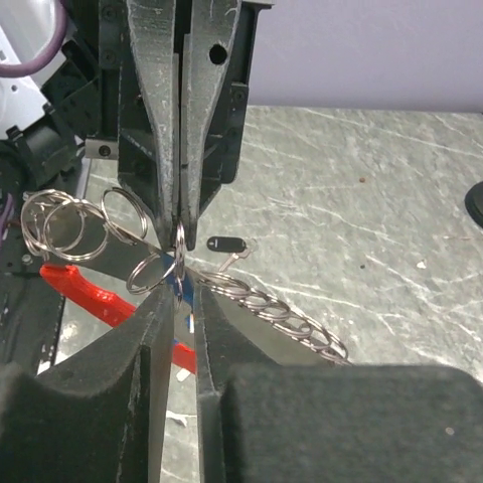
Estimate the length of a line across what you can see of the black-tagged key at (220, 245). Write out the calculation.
Physical size ≈ 5.0 cm
Endpoints: (206, 245), (246, 245)
Size in the image = 246 - 206 = 40 px
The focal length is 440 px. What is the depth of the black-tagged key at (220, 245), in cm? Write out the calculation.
Distance from the camera = focal length × physical size / size in the image = 440 × 5.0 / 40 = 55.0 cm
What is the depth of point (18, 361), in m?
0.44
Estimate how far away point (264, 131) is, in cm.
69.7
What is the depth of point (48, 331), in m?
0.47
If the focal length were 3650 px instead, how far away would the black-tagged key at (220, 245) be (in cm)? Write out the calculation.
Distance from the camera = focal length × physical size / size in the image = 3650 × 5.0 / 40 = 456.2 cm
